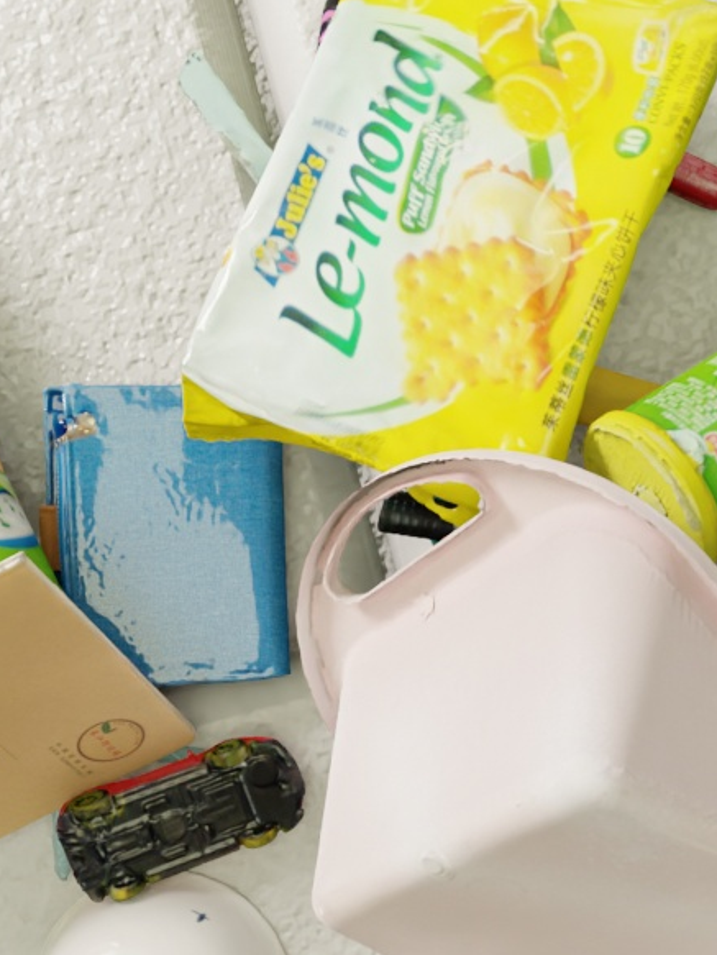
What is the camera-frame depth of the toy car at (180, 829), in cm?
66.0
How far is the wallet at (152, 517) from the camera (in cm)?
66.0
